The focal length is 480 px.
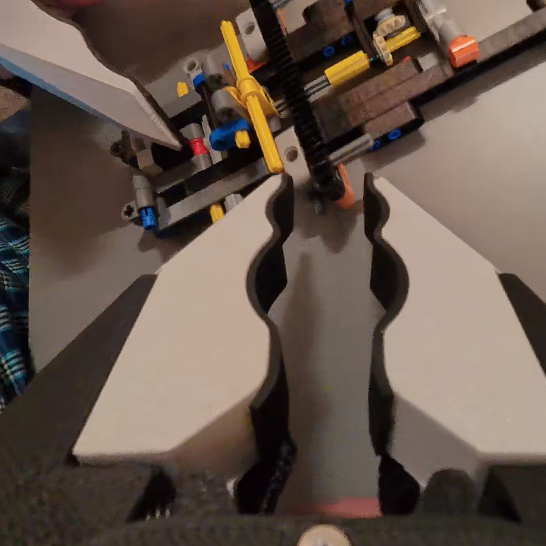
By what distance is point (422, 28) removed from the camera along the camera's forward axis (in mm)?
162

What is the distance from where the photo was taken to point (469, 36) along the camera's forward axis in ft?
0.532

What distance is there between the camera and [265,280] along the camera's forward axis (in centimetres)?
10.2

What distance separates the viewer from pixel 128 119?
0.576 ft

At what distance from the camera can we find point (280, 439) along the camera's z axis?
16.4 centimetres

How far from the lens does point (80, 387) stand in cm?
7.7

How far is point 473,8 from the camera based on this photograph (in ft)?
0.537

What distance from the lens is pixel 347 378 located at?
162 millimetres

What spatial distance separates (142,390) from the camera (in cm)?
7.6
